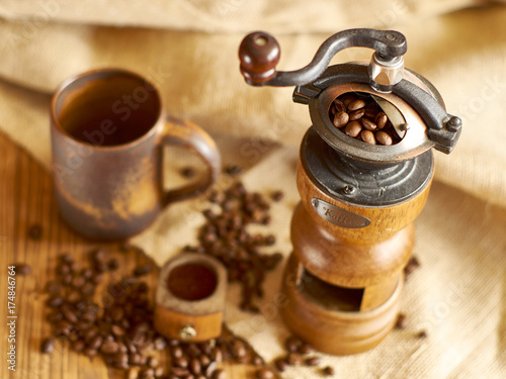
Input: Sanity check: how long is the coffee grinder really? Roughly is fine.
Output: 7 in
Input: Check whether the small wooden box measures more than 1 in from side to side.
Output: Yes
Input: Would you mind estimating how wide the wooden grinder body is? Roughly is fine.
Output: 4 in
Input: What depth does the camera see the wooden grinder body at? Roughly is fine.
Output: 22 in
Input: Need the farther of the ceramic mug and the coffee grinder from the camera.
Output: The ceramic mug
